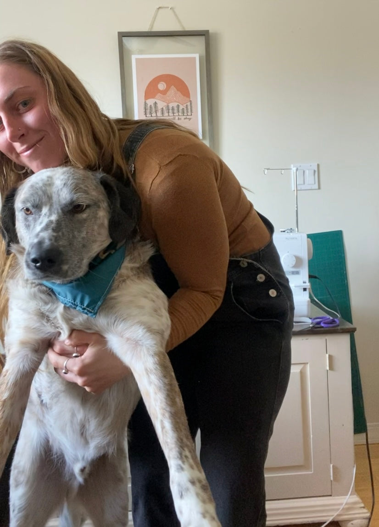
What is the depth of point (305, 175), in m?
2.371
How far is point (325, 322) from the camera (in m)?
1.771
